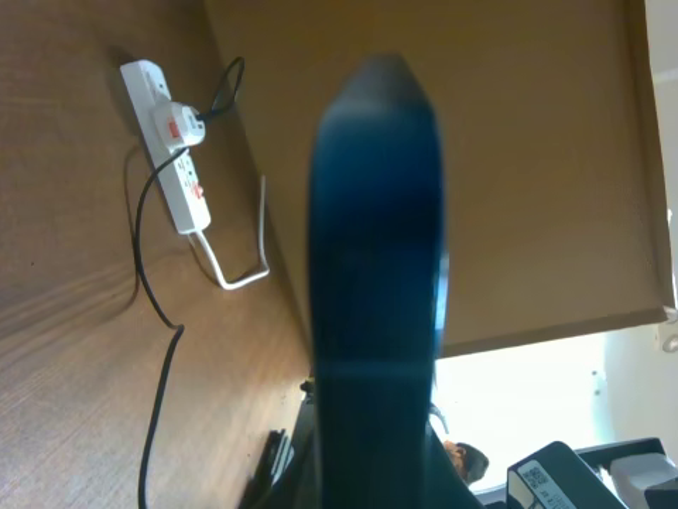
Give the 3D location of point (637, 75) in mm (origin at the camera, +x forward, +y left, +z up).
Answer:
(778, -541, 325)

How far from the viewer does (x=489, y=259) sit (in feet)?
2.985

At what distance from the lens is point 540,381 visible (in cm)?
257.2

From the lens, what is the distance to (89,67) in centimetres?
48.7

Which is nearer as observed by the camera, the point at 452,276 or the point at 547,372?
the point at 452,276

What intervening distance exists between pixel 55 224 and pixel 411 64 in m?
0.673

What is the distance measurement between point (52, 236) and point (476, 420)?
273.2 centimetres

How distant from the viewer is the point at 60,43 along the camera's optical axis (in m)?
0.451

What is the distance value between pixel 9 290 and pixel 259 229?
552 mm

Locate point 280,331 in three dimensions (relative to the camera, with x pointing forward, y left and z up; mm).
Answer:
(860, 106, -142)

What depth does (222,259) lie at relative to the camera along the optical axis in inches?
27.16

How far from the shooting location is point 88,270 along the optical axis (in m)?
0.413

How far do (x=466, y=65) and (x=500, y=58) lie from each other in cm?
6.2

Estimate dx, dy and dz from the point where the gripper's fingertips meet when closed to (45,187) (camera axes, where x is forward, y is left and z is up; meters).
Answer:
(0.296, 0.243, 0.088)

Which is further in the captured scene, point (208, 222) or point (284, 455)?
point (284, 455)

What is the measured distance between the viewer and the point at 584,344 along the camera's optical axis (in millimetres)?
2474

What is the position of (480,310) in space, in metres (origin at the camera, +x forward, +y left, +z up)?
(0.946, -0.301, -0.118)

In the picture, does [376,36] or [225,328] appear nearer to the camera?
[225,328]

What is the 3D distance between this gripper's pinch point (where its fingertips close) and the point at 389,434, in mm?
39

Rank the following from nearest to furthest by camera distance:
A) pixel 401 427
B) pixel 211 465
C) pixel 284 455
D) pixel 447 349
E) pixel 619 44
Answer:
pixel 401 427
pixel 211 465
pixel 284 455
pixel 619 44
pixel 447 349

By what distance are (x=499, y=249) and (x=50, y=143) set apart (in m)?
0.755

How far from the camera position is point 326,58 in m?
0.887

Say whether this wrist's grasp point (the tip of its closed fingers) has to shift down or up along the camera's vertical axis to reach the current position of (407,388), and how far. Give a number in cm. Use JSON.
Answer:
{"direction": "up", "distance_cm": 1.7}

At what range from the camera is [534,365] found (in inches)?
100.31

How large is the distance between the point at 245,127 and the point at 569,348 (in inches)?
90.44

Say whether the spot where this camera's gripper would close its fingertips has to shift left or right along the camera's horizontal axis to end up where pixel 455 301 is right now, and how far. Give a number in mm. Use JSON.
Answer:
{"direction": "right", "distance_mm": 239}

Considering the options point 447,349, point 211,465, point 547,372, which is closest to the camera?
point 211,465
